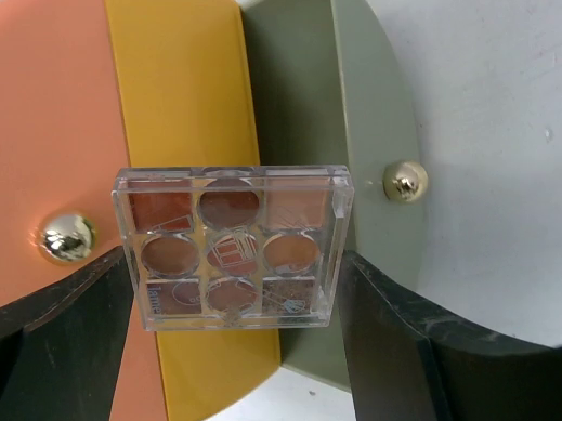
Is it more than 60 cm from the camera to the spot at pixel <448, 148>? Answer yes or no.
No.
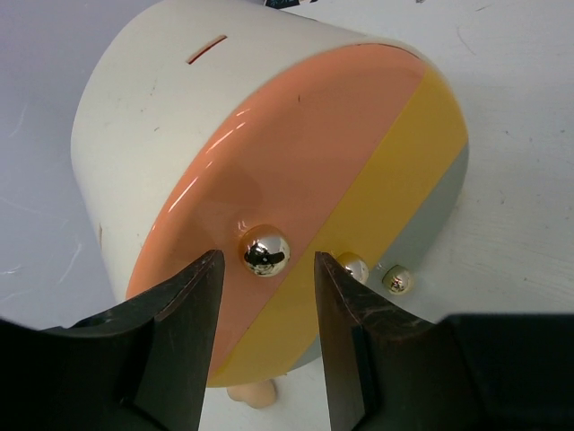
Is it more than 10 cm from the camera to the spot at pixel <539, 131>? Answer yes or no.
Yes.
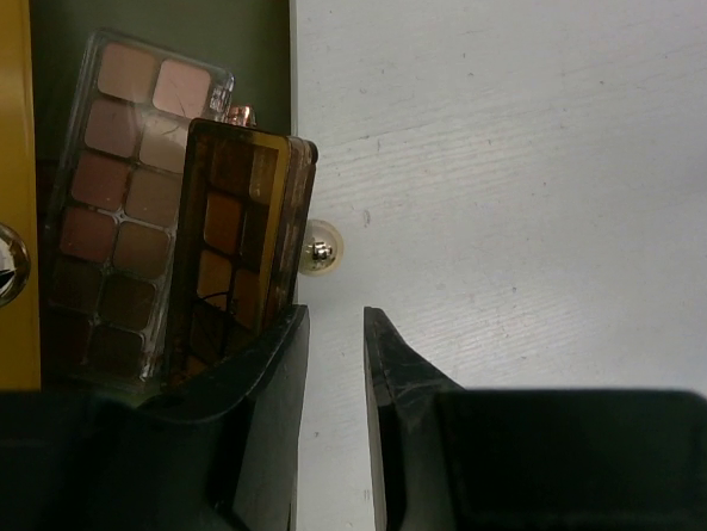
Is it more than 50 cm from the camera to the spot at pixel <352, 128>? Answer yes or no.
No.
